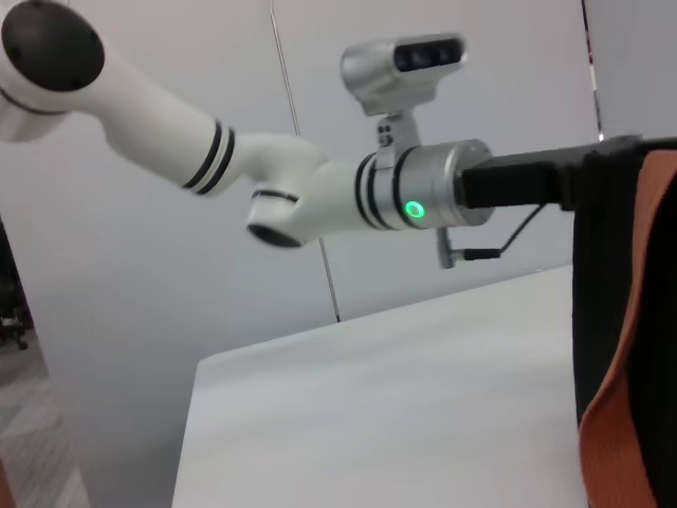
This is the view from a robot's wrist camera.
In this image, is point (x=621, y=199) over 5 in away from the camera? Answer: Yes
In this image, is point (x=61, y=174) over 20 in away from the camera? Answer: Yes
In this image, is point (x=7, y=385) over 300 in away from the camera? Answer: No
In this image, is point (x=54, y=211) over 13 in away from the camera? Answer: Yes
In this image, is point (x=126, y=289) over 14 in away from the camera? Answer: Yes
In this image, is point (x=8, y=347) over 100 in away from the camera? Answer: Yes
